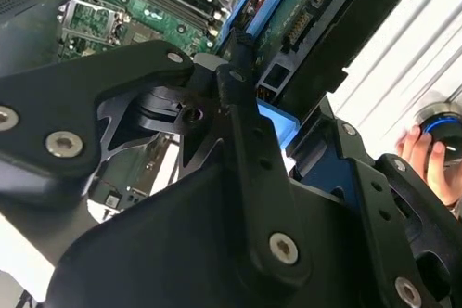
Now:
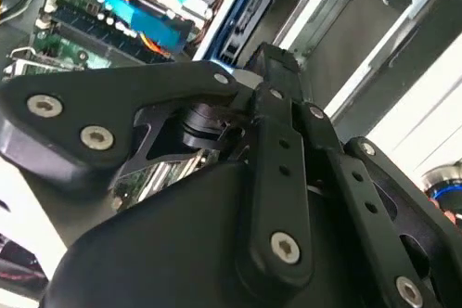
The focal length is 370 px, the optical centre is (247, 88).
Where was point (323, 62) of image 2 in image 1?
out of view
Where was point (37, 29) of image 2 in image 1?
out of view
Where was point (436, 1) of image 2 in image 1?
out of view
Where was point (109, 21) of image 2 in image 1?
out of view
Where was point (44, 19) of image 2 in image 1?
out of view
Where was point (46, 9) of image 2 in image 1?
out of view
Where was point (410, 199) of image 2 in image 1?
on the gripper
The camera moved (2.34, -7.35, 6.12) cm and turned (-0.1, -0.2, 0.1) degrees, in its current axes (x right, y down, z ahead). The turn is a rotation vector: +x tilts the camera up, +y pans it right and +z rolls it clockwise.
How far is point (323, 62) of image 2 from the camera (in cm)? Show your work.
Same point in image 1: out of view, so can't triangulate
Depth ≈ 32.3 cm
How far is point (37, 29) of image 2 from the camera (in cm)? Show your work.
Same point in image 1: out of view, so can't triangulate
Depth ≈ 36.2 cm
